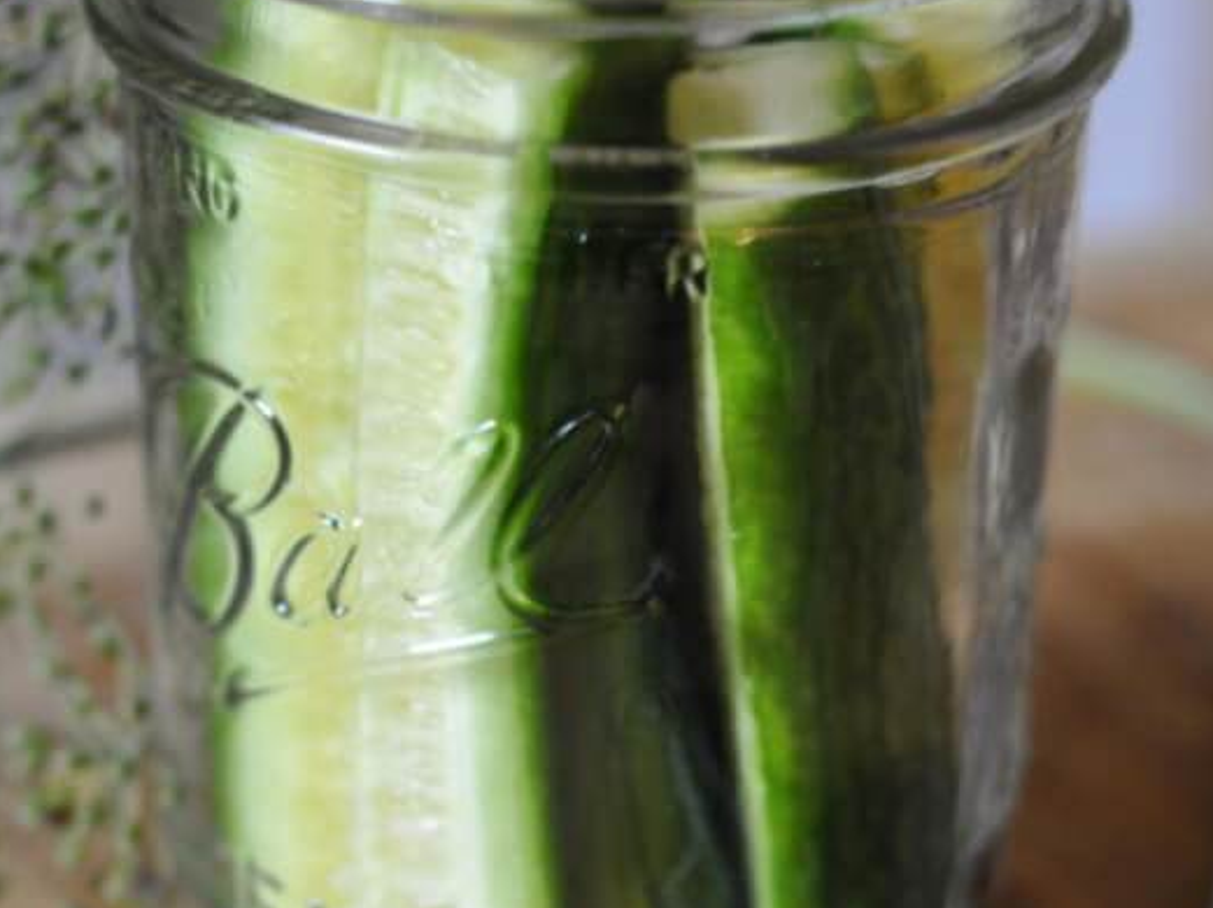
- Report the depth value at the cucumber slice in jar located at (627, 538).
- 301 millimeters
